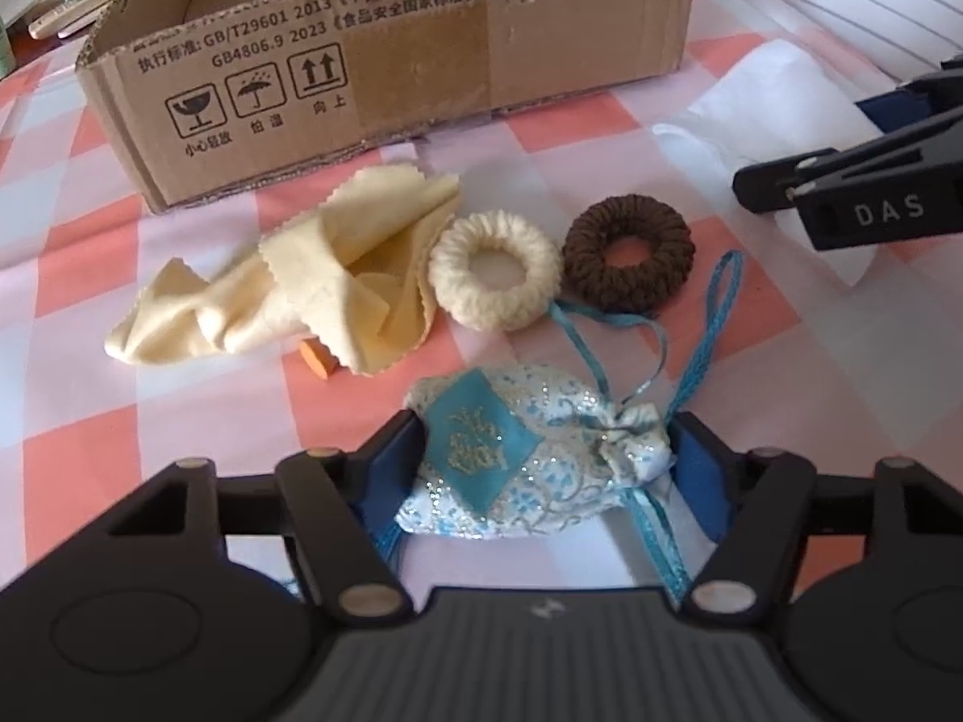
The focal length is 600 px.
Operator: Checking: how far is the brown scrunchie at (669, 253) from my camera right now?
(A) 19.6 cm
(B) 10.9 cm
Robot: (A) 19.6 cm
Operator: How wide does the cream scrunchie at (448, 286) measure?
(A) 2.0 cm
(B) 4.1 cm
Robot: (B) 4.1 cm
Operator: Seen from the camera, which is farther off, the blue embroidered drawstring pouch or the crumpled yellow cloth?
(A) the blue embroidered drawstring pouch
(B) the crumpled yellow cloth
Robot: (B) the crumpled yellow cloth
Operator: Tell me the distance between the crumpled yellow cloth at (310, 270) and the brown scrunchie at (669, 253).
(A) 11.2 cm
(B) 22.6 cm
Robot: (A) 11.2 cm
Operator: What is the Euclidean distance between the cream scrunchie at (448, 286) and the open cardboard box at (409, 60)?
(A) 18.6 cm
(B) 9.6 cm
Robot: (B) 9.6 cm
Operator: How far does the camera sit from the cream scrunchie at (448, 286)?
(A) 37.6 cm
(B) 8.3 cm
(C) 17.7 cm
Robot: (C) 17.7 cm
